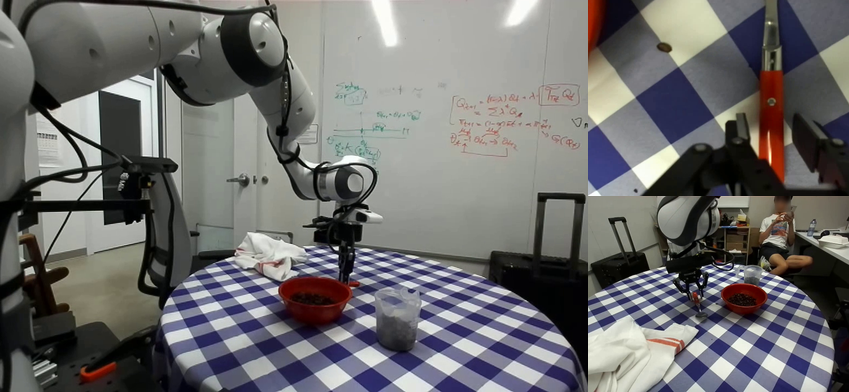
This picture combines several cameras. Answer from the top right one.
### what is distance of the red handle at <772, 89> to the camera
approx. 6.0in

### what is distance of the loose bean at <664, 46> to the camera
approx. 6.4in

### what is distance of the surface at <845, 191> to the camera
approx. 3.3in

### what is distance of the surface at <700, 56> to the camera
approx. 6.4in

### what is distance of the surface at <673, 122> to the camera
approx. 7.0in

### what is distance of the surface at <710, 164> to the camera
approx. 4.6in

